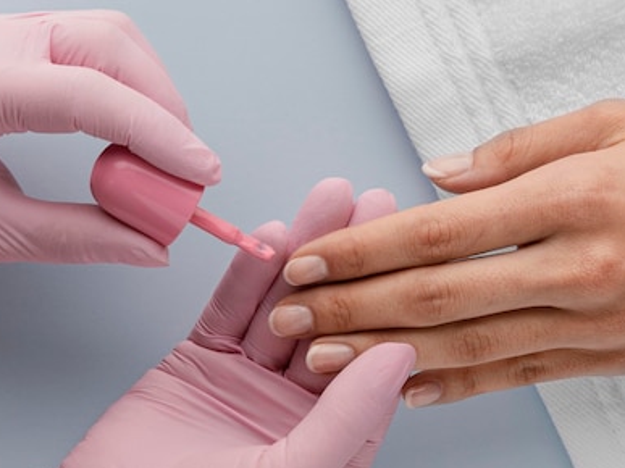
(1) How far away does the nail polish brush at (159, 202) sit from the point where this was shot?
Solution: ~50.6 centimetres
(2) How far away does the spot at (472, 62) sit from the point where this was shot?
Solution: ~56.3 centimetres
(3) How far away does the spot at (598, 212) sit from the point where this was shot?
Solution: ~51.7 centimetres
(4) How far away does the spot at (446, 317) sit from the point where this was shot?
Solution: ~51.9 centimetres
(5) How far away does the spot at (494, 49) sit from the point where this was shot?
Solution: ~56.1 centimetres
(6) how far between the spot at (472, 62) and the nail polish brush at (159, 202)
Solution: ~11.4 centimetres
